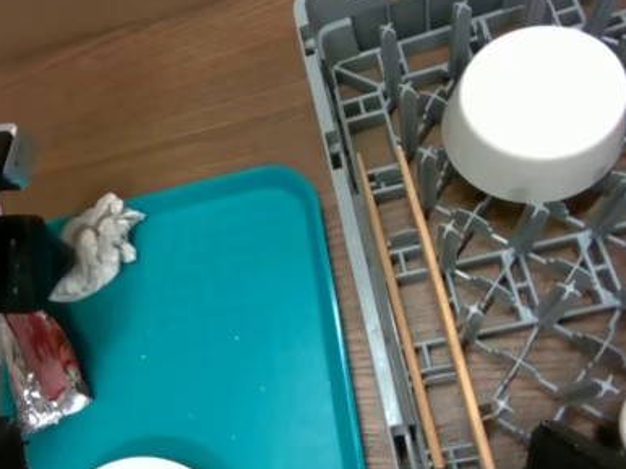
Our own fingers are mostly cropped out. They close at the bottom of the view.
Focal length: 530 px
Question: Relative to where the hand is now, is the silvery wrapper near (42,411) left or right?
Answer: left

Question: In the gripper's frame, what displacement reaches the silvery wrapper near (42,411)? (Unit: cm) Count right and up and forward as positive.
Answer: [-19, -23, 27]

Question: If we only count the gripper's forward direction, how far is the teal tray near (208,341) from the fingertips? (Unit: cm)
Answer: 29

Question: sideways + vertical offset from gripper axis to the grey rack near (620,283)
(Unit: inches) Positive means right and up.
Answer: [9, -4]

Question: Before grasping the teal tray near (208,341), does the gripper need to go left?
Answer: yep

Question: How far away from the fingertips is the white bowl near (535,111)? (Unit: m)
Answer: 0.31

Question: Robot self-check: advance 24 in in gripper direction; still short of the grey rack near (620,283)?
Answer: nope

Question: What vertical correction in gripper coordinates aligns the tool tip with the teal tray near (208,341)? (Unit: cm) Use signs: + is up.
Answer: -17

